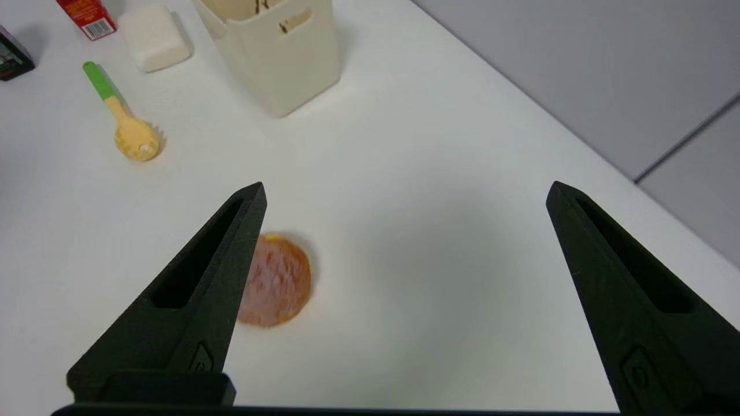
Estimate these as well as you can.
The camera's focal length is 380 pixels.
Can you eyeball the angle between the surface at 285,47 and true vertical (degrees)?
0
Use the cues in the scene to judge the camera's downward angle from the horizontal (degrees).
65
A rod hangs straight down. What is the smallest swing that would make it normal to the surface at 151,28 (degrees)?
2
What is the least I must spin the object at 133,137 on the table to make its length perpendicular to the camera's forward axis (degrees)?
47
